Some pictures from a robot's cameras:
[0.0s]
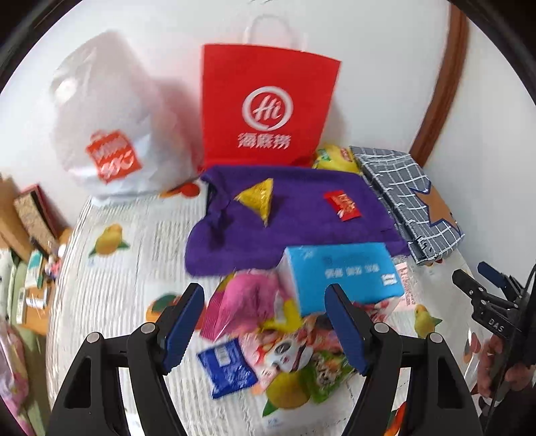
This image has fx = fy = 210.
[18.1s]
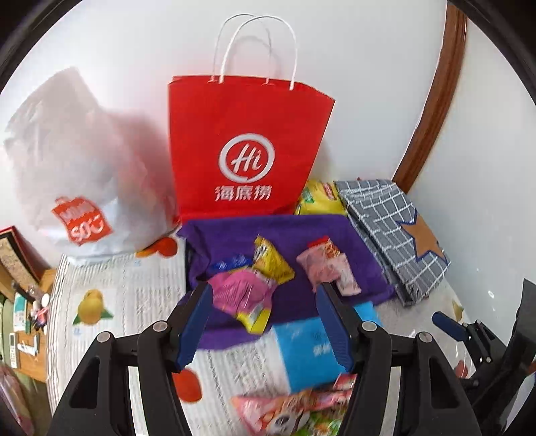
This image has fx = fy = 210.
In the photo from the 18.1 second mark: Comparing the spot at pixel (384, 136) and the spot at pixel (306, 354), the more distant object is the spot at pixel (384, 136).
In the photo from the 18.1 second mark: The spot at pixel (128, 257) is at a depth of 30.9 centimeters.
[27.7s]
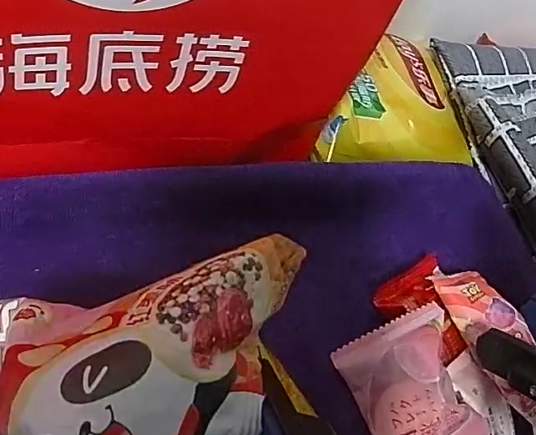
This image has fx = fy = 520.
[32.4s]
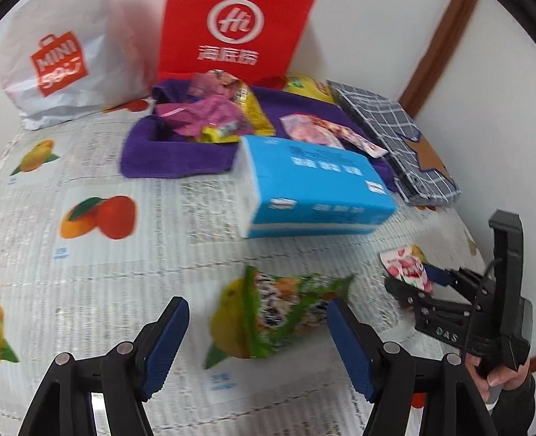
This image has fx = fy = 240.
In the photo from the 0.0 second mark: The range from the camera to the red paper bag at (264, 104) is 29.8 centimeters.
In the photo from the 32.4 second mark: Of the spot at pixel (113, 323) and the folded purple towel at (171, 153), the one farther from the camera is the folded purple towel at (171, 153).
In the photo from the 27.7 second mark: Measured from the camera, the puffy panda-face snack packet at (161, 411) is 8.9 centimeters away.
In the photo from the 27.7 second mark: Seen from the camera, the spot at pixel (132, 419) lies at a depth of 8.6 centimeters.
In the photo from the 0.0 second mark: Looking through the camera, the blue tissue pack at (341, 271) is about 22.4 centimeters away.
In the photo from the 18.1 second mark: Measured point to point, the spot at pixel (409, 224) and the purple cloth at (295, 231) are 33.8 centimeters apart.
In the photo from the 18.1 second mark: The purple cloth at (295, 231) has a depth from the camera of 40.6 centimeters.
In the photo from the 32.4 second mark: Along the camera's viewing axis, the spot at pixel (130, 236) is 17.7 centimeters out.
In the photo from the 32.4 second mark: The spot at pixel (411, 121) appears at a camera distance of 50.0 centimeters.
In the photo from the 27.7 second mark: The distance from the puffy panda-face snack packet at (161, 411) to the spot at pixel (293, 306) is 14.7 centimeters.
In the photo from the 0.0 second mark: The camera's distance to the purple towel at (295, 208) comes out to 36.9 centimeters.
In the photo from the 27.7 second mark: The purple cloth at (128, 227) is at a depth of 21.5 centimeters.
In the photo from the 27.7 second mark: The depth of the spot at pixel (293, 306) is 23.3 centimeters.
